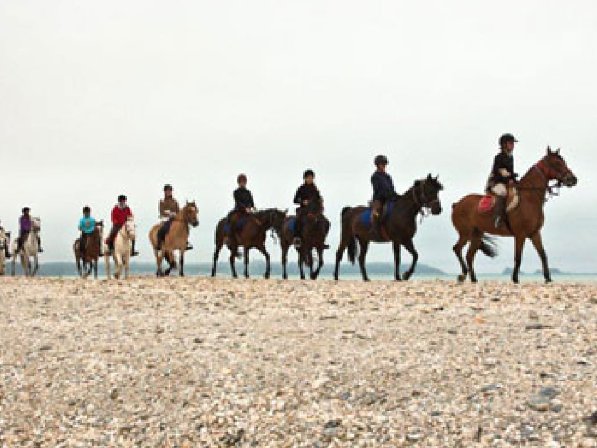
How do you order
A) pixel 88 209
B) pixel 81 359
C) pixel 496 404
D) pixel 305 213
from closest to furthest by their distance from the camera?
pixel 496 404 < pixel 81 359 < pixel 305 213 < pixel 88 209

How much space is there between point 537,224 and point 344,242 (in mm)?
6450

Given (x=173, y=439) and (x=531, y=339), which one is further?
(x=531, y=339)

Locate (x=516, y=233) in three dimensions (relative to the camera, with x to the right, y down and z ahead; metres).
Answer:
(4.93, 0.21, 15.87)

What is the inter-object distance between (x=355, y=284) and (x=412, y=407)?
975 cm

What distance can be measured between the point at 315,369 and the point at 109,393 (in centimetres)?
256

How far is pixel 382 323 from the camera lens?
34.3ft

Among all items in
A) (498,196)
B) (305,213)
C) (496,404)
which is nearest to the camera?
(496,404)

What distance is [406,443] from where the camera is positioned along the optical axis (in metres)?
6.57

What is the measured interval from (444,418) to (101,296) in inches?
450

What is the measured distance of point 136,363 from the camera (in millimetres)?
9415

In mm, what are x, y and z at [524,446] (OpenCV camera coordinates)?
(1995, 1959, 6175)

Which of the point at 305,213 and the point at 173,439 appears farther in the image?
the point at 305,213

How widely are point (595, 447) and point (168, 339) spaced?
21.0 feet

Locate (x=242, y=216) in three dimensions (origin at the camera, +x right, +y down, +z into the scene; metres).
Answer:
(-1.90, -0.26, 23.87)

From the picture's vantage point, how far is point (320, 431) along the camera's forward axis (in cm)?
698

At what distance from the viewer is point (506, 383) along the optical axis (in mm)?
7393

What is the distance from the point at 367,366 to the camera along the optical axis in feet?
27.2

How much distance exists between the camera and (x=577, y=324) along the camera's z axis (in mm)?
9523

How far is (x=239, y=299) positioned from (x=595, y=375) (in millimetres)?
8271

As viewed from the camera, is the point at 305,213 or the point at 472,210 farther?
the point at 305,213

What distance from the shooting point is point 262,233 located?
76.6ft

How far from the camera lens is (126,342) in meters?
10.6
